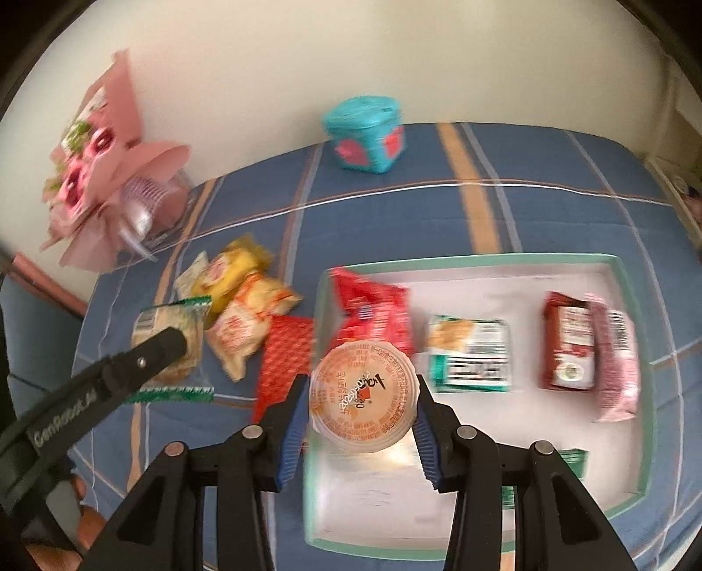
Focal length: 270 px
Hey, which is nearer the camera, the surface at column 268, row 230 or the rigid jelly cup? Answer in a sentence.

The surface at column 268, row 230 and the rigid jelly cup differ in depth, and the closer of them is the rigid jelly cup.

nearer the camera? the surface at column 473, row 374 or the surface at column 351, row 301
Answer in a sentence.

Depth-wise, of the surface at column 473, row 374 and the surface at column 351, row 301, the nearer is the surface at column 473, row 374.

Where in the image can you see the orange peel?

There isn't an orange peel in this view.

